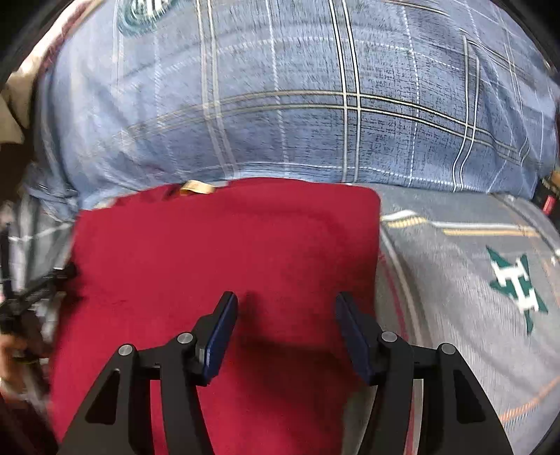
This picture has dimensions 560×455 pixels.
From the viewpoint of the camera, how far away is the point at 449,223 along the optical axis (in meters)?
0.17

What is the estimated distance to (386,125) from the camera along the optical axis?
19.1 cm

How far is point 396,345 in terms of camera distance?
0.218 ft

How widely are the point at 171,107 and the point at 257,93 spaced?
11.1 cm

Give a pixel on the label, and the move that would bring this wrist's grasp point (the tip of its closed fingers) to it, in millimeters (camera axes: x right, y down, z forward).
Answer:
(196, 187), offset (-111, -101, 129)

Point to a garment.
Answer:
(473, 280)

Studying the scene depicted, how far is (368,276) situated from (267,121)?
184mm

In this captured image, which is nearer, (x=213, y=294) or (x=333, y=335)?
(x=333, y=335)

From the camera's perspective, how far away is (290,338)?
0.403ft

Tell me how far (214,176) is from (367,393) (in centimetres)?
28.4

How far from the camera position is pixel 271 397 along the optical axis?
10.1 cm

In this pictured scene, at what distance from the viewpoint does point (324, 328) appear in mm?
124

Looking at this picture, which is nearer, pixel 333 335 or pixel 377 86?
pixel 333 335

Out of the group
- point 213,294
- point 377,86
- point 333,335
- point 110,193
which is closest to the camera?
point 333,335

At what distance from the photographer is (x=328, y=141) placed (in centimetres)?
21.6

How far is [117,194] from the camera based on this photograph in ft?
0.97

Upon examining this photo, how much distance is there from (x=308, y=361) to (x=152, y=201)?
26.9cm

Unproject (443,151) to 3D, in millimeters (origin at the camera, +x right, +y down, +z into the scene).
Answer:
(191, -103, 189)

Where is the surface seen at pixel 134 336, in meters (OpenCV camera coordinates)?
(-0.119, 0.079, 0.131)
